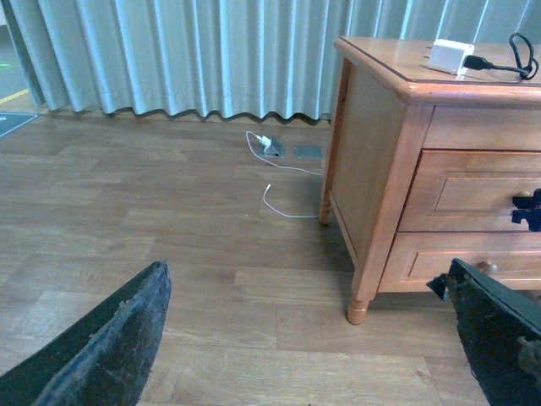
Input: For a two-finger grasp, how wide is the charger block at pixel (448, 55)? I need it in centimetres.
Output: Close to 4.7 centimetres.
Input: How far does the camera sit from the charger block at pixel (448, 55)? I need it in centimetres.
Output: It's roughly 44.8 centimetres from the lens.
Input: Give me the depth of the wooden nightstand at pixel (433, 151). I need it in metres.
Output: Looks like 0.482 metres.
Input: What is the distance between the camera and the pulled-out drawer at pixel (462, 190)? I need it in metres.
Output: Depth: 0.523 metres.
